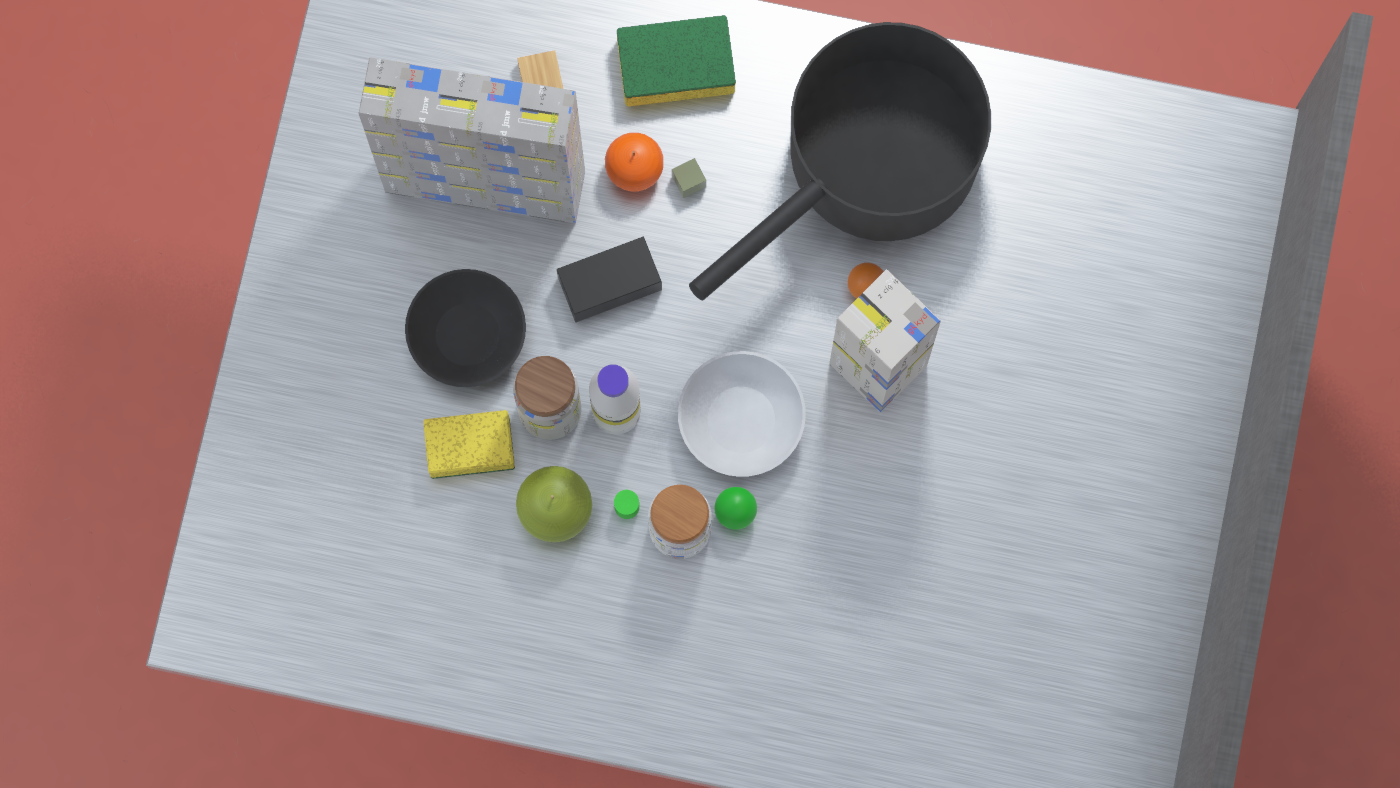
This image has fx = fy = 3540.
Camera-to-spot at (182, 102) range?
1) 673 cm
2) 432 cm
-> 2
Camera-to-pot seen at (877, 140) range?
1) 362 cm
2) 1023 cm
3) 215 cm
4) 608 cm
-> 1
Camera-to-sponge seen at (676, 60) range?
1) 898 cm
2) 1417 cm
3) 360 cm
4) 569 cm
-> 3
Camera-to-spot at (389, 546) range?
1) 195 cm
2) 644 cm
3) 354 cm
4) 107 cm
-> 3
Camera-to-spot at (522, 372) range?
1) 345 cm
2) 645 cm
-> 1
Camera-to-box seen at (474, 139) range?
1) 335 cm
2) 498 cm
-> 1
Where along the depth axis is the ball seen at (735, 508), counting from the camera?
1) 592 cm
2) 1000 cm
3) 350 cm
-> 3
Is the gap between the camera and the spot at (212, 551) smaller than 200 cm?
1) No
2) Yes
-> 1
